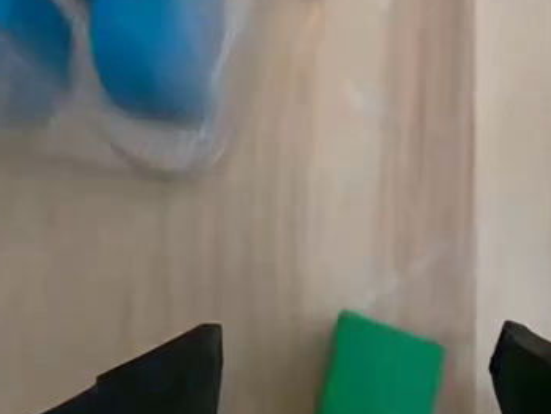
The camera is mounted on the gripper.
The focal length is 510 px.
After mirroring the image top-to-bottom, is the small green block @ (376, 389) on the left or right side? -> Right
If you were moving the small green block @ (376, 389) instead, would you move it right or left, as the camera sees it, to put it dead centre? -> Left
